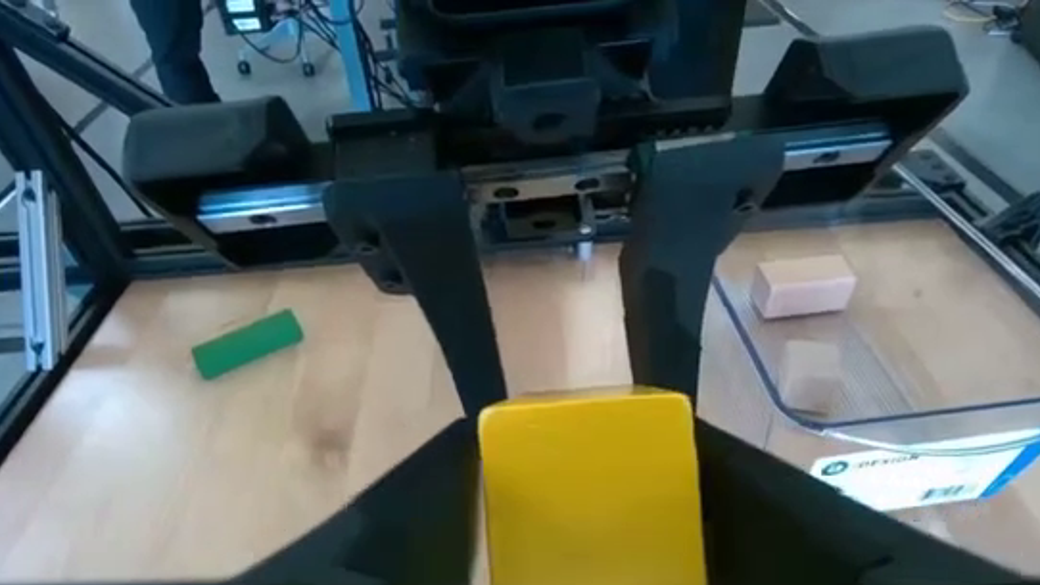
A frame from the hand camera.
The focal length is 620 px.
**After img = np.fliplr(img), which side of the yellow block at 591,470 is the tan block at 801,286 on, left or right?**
left

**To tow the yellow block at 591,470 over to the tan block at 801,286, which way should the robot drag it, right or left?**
right

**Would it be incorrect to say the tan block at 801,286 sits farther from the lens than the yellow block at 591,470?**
no

